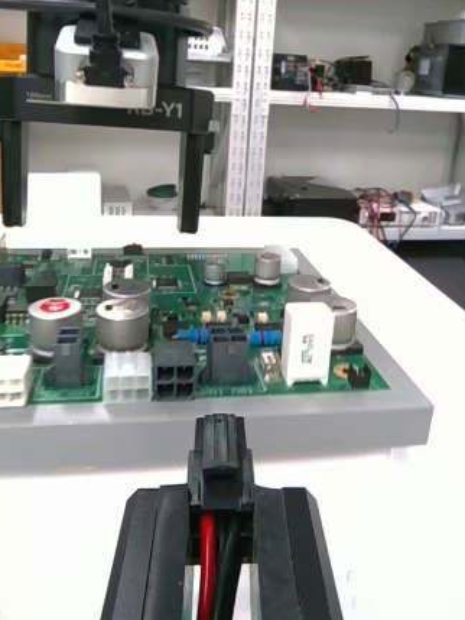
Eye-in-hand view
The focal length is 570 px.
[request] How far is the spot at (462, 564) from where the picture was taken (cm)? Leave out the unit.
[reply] 32
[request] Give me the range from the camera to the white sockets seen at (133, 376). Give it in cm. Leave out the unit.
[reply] 18
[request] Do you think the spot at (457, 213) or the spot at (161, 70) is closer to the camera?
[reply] spot at (161, 70)
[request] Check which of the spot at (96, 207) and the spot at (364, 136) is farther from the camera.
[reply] spot at (364, 136)
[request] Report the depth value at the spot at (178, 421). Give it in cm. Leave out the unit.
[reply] 17
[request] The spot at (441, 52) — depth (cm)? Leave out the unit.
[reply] 262
